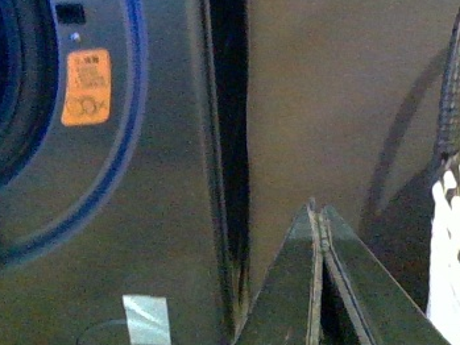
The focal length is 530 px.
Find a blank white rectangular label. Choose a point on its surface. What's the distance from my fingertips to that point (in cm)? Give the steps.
Where the fingertips would meet: at (300, 216), depth ≈ 10.0 cm
Blank white rectangular label: at (148, 323), depth ≈ 49.5 cm
Forward = object depth − fingertip depth = 49.5 − 10.0 = 39.5 cm
Right of the fingertips ≈ -11.3 cm
Down from the fingertips ≈ 19.1 cm
Straight-line distance = √(forward² + right² + down²) = √(39.5² + (-11.3)² + 19.1²) = 45.3 cm
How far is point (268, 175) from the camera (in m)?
0.429
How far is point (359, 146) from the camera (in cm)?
40.4
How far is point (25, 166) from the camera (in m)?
0.415
